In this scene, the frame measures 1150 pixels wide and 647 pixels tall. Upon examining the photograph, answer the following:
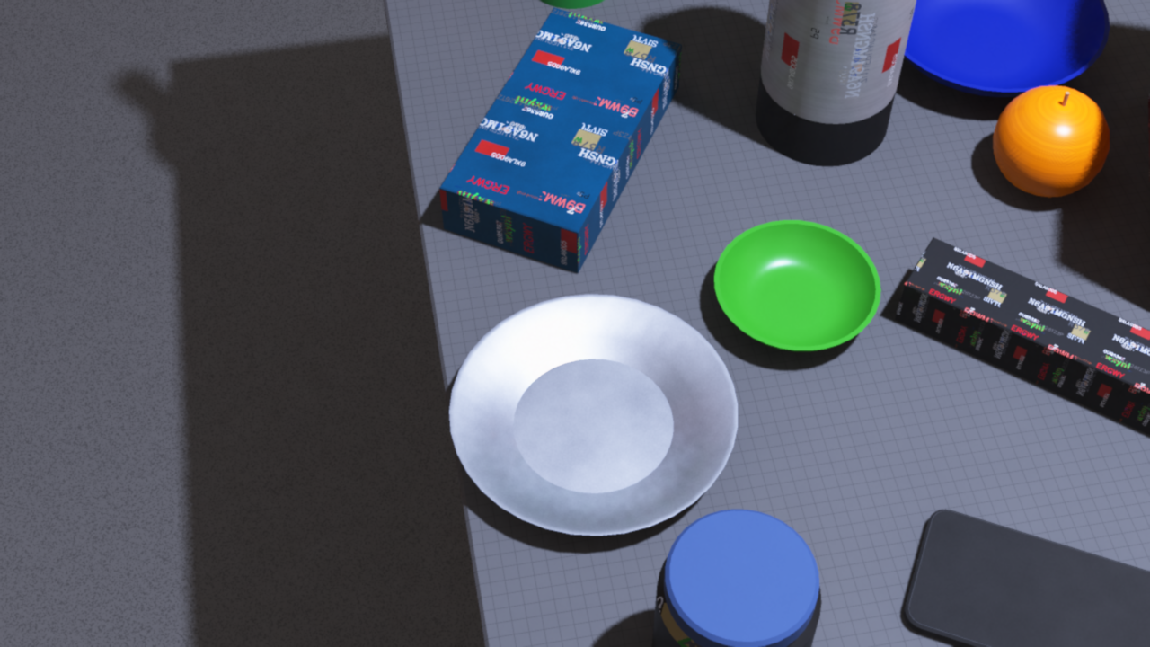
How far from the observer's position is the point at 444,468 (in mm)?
1715

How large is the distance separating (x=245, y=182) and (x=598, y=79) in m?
1.046

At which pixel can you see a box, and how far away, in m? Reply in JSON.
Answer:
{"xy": [561, 139], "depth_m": 0.979}

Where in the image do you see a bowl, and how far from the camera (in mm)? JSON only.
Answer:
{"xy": [1005, 42], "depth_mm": 1082}

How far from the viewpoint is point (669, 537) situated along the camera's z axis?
2.812 ft

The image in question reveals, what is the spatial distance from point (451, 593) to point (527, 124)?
762 mm

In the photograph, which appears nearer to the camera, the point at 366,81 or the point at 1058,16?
the point at 1058,16

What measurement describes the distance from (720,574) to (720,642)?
3.3 centimetres

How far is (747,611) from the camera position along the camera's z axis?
0.711 metres

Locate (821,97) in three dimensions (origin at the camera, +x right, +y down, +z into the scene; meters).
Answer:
(0.153, -0.140, 0.971)

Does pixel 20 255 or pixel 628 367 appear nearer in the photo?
pixel 628 367

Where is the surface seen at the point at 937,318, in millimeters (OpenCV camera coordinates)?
(213, -3, 922)

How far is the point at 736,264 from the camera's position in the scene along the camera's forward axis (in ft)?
3.127

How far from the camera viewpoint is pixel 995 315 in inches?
35.50

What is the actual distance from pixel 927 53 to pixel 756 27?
11.9 cm

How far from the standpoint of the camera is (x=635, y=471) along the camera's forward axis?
87.8 centimetres

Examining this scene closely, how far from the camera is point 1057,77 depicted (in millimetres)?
1044

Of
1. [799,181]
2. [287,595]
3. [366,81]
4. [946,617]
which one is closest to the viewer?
[946,617]

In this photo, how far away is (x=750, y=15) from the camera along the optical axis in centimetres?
110.5
